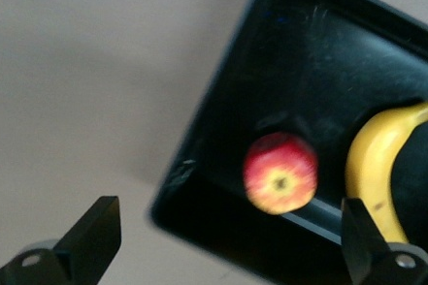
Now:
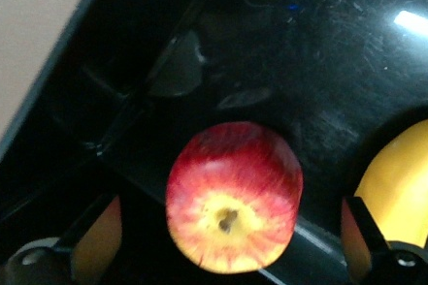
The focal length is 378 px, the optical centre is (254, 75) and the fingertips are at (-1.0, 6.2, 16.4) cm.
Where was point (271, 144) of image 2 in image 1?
[295, 141]
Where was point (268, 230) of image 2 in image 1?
[302, 183]
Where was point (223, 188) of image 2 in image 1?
[275, 167]
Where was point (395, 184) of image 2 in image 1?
[365, 152]
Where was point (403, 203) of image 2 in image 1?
[372, 163]
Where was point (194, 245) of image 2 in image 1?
[265, 200]
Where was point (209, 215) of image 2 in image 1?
[270, 182]
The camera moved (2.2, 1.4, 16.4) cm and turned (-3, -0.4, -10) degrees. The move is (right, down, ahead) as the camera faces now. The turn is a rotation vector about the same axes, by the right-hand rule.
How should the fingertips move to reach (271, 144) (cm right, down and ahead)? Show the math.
Same point in image 1: (295, 141)
Lens distortion: small
Without the rotation = (295, 141) rotated by (3, 0.4, 10) degrees = (287, 127)
Parallax in y = 127 − 144 = -17 px
Pixels from centre = 127 − 75 = 52 px
Depth = (focal length × move down − pixels from centre × move ahead) ÷ parallax = (378 × 1.4 − 52 × 16.4) ÷ (-17) = (529.2 − 852.8) ÷ (-17) = -323.6 ÷ (-17) = 19.0 cm
Right of the camera = (x − centre x) × depth ÷ focal length = (271 − 254) × 19.0 ÷ 378 = 0.9 cm
Down from the camera = (y − centre y) × depth ÷ focal length = (144 − 75) × 19.0 ÷ 378 = 3.5 cm
Offset = (right, down, depth) − fingertips = (0.9, 3.5, 19.0) − (-1.0, 6.2, 16.4) = (1.9, -2.7, 2.6) cm
Between the fingers? no
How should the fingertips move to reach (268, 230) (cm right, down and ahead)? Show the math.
Same point in image 1: (302, 183)
Lens distortion: small
Without the rotation = (302, 183) rotated by (3, 0.4, 10) degrees = (286, 169)
Parallax in y = 169 − 230 = -61 px
Pixels from centre = 169 − 75 = 94 px
Depth = (focal length × move down − pixels from centre × move ahead) ÷ parallax = (378 × 1.4 − 94 × 16.4) ÷ (-61) = (529.2 − 1541.6) ÷ (-61) = -1012.4 ÷ (-61) = 16.6 cm
Right of the camera = (x − centre x) × depth ÷ focal length = (268 − 254) × 16.6 ÷ 378 = 0.6 cm
Down from the camera = (y − centre y) × depth ÷ focal length = (230 − 75) × 16.6 ÷ 378 = 6.8 cm
Offset = (right, down, depth) − fingertips = (0.6, 6.8, 16.6) − (-1.0, 6.2, 16.4) = (1.6, 0.6, 0.2) cm
Between the fingers? yes
